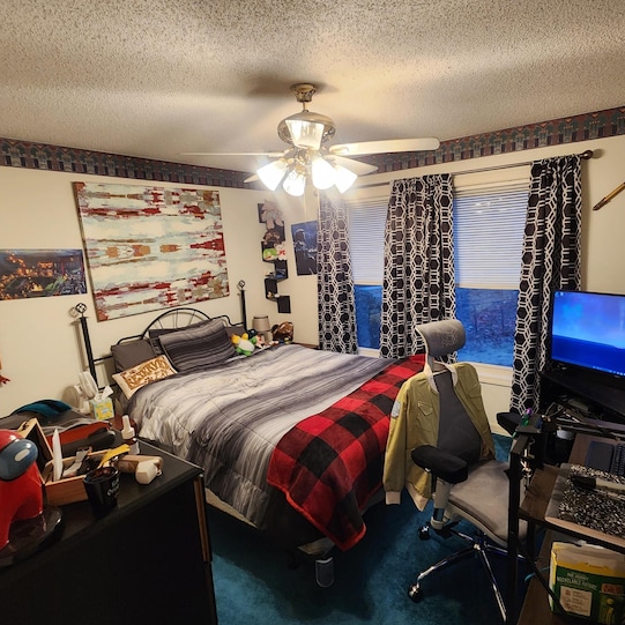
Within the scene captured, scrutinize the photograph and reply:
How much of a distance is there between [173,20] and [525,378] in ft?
10.4

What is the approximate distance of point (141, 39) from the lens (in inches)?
65.2

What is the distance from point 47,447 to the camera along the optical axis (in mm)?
1215

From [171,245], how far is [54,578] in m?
3.28

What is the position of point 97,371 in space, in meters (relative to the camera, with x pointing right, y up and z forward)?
(-1.83, -0.51, 3.49)

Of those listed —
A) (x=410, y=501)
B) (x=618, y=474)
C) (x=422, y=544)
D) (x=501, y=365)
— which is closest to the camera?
(x=618, y=474)

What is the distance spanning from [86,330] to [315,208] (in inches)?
99.5

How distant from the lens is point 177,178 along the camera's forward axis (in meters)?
3.97

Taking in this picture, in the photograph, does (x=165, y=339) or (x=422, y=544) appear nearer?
(x=422, y=544)

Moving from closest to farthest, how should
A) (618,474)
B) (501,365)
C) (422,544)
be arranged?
1. (618,474)
2. (422,544)
3. (501,365)

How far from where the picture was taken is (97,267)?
344cm

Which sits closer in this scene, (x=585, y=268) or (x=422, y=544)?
(x=422, y=544)

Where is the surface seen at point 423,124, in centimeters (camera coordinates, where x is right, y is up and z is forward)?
(81, 137, 288)

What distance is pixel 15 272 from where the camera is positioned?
3.02 meters

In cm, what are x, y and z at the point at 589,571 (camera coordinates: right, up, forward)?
(72, -67, 98)

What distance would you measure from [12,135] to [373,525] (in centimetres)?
360

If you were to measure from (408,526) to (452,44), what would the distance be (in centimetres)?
260

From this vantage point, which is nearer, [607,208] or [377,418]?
[377,418]

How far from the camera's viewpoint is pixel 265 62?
6.12 feet

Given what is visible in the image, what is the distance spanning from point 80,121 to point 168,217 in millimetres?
1266

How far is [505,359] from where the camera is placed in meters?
3.57

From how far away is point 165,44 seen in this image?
5.55 feet

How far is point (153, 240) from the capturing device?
378cm
